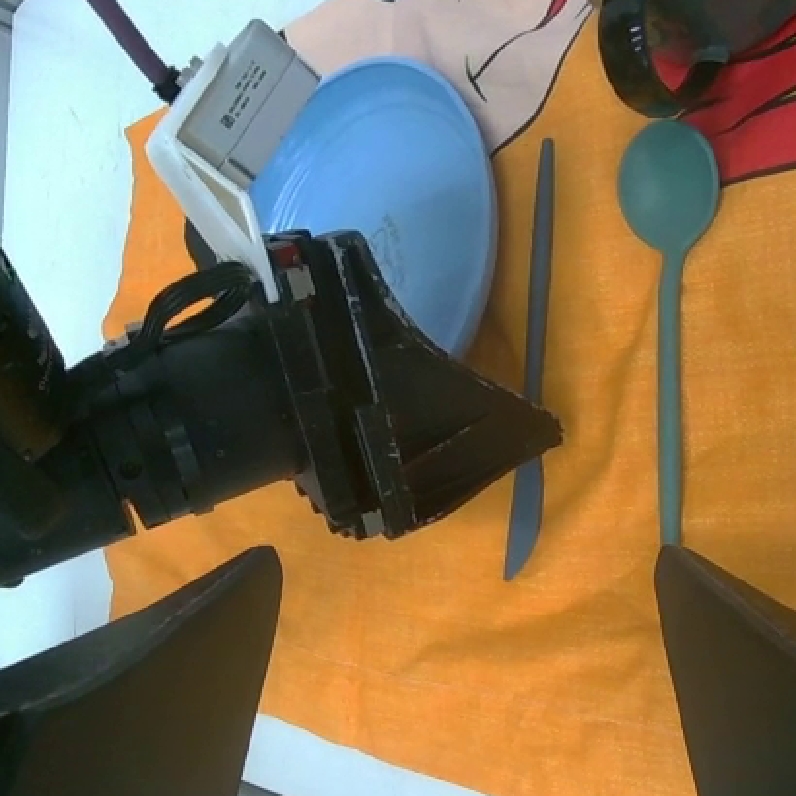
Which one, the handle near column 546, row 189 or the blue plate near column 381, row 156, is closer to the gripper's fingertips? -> the handle
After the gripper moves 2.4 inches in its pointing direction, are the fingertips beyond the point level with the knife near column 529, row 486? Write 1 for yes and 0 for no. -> 0
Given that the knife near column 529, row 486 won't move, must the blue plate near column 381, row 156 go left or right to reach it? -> right
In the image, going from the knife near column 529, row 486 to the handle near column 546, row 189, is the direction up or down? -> up
